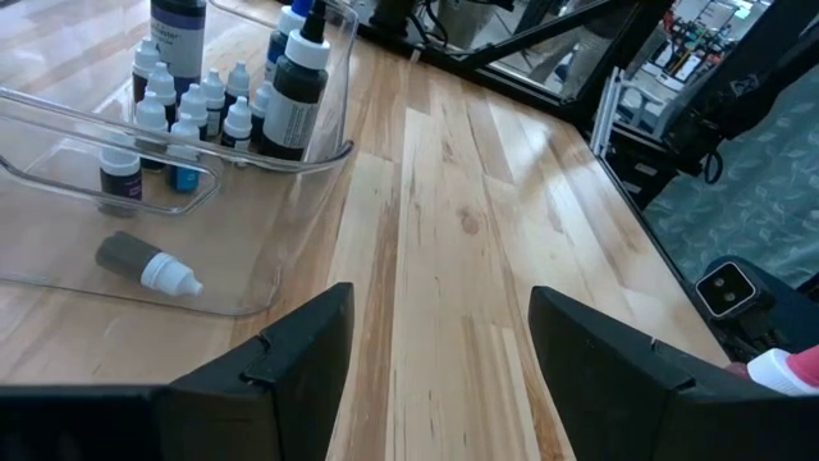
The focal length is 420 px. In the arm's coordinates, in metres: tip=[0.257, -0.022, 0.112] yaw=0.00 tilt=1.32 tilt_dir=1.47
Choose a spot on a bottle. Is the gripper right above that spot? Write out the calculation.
Bottle: pixel (300, 82)
Where the gripper would land: below the image
Offset right in the image ≈ -0.079 m
Offset up in the image ≈ 0.200 m
Image right, in the arm's axes = (cos(yaw), sin(yaw)) = (cos(0.00), sin(0.00)) = (1.000, 0.000)
Image up, in the arm's axes = (-sin(yaw), cos(yaw)) = (0.000, 1.000)
Move = offset right × image right + offset up × image up = -0.079 × (1.000, 0.000) + 0.200 × (0.000, 1.000) = (-0.079, 0.200) m
Goal = tip + move = (0.257, -0.022) + (-0.079, 0.200) = (0.178, 0.178) m
Length of the move = √((-0.079)² + 0.200²) = 0.215 m
Lined up (within 0.02 m)? 0.215 ≥ 0.02, so no
